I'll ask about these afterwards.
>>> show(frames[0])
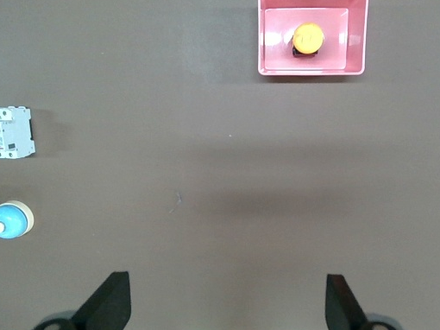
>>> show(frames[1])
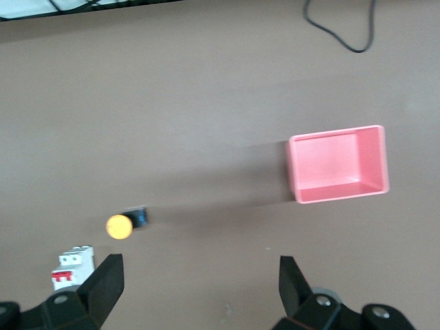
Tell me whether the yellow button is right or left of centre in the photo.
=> left
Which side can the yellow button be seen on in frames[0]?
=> right
